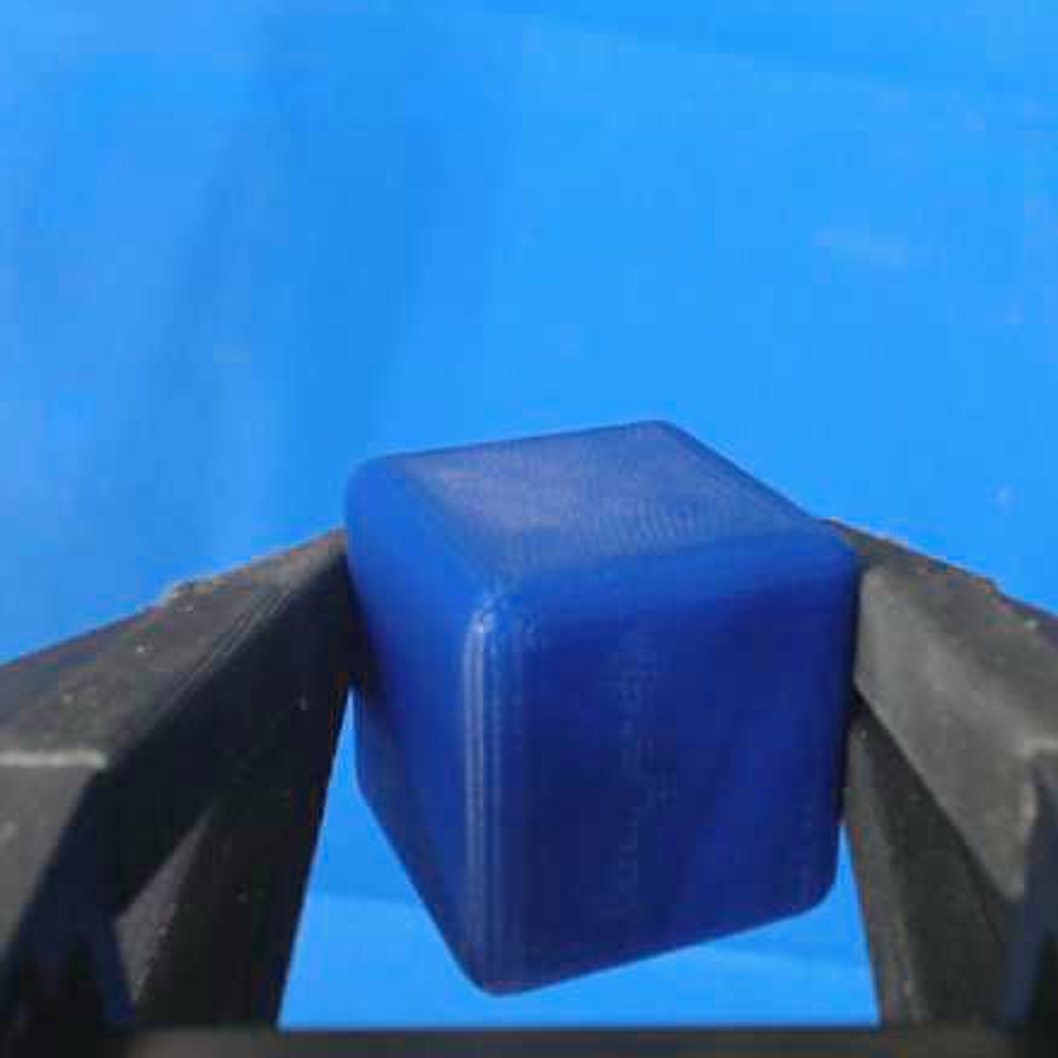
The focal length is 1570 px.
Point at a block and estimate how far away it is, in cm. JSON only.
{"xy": [595, 699], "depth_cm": 12.4}
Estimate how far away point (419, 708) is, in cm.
13.2
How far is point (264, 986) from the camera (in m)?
0.121
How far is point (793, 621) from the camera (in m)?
0.131
